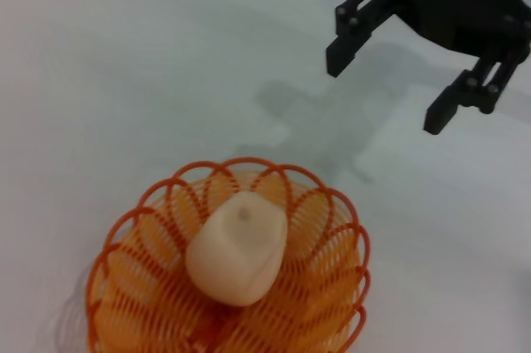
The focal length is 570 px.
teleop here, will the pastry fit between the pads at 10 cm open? yes
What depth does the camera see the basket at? 30.3 cm or so.
